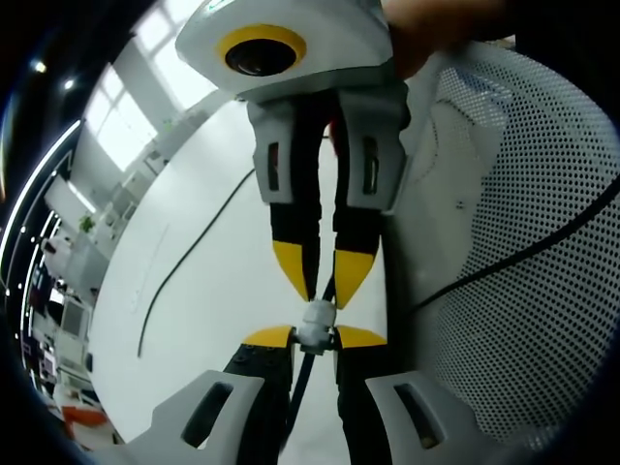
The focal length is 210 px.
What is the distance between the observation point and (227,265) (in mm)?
320

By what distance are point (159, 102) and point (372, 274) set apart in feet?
10.197

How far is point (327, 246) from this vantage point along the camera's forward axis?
27.4 centimetres

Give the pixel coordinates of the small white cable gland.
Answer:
(315, 325)

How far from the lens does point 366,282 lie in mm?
228

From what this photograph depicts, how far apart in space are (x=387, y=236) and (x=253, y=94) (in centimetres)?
23.4

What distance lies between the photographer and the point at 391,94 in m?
0.067

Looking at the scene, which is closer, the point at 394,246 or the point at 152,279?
the point at 394,246

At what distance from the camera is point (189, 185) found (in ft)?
1.966

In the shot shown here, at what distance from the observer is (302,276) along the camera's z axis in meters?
0.117

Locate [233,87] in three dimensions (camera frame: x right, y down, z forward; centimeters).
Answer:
(-3.3, -6.2, 6.6)

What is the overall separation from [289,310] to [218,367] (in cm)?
14.0

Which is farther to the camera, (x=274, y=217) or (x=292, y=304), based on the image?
(x=292, y=304)

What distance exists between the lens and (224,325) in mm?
257

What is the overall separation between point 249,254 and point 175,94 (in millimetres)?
2829

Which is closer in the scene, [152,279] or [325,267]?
[325,267]

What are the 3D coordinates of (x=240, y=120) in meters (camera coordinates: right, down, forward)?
(-0.342, -0.541, 0.829)

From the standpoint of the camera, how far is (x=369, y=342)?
0.275 ft
